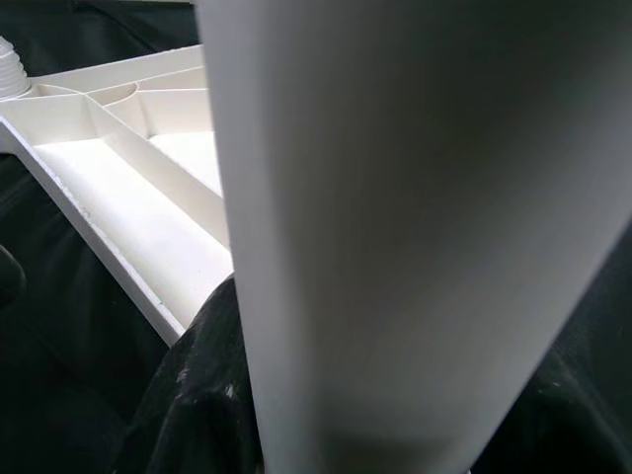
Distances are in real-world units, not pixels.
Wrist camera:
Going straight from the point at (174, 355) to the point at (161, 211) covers 0.16 metres.
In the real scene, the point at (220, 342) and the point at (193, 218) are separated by 0.16 metres, point to point.
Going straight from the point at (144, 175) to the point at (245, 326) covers 0.21 metres.
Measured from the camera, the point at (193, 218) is 0.21 metres away.
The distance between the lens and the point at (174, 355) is 0.06 metres.
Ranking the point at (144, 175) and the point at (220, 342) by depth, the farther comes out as the point at (144, 175).
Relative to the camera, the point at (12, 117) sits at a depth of 0.25 metres.
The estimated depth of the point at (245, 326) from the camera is 0.06 metres.
